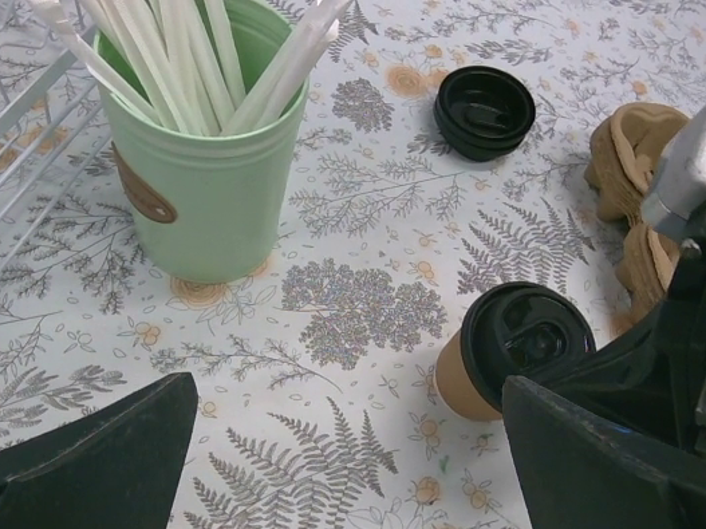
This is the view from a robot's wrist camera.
Prompt: Exchanging the cup at pixel <206, 196> with the black lid at pixel <484, 106>, does the black lid at pixel <484, 106> travel toward the image's left or right side?
(a) left
(b) right
Response: (a) left

Prompt: Splitting the picture with one vertical line so the black lid at pixel <484, 106> and the cup at pixel <206, 196> land on different sides, which side gets the black lid at pixel <484, 106>: left or right?
(a) left
(b) right
Response: (b) right

